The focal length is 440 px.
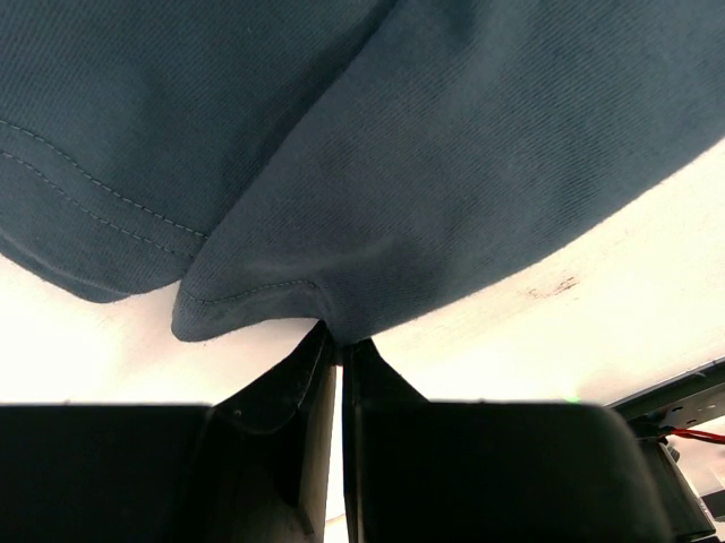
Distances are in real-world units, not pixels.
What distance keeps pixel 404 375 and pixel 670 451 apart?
254 millimetres

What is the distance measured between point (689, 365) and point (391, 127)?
0.742 ft

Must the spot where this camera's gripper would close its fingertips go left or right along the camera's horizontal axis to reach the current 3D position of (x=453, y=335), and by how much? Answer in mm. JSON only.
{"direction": "right", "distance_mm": 41}

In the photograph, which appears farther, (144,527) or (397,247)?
(397,247)

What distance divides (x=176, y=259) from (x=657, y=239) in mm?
141

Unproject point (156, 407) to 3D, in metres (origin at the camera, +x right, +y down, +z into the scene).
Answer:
(-0.016, 0.010, 0.035)

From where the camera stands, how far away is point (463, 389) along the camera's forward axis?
0.654 ft

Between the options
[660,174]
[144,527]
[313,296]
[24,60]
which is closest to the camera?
[144,527]

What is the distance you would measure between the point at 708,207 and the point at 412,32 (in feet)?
0.37

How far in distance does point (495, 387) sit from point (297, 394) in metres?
0.14

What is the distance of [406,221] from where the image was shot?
0.10 m

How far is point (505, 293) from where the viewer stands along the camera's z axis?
5.79 inches

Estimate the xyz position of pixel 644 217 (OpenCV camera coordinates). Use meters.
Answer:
(0.084, -0.018, 0.129)

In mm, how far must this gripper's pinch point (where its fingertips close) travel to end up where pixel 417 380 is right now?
54

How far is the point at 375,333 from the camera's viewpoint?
0.412ft

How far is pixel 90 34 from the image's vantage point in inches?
2.80

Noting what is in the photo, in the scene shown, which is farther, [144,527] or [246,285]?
[246,285]

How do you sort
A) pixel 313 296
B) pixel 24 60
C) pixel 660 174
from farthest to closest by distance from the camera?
pixel 313 296, pixel 660 174, pixel 24 60

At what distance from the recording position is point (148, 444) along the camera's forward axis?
0.107 ft

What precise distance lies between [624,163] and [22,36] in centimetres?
11.3

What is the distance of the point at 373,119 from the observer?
8.2 cm

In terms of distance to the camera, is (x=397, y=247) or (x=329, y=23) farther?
(x=397, y=247)

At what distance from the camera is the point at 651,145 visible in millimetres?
90

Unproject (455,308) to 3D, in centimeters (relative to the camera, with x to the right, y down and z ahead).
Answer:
(3.3, 1.0, 14.9)

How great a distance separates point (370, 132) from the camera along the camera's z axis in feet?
0.27

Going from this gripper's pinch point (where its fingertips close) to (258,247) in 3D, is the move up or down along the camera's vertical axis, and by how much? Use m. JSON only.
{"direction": "up", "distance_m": 0.024}

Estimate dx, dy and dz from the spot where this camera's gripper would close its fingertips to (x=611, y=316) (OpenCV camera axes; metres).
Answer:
(0.104, -0.002, 0.021)
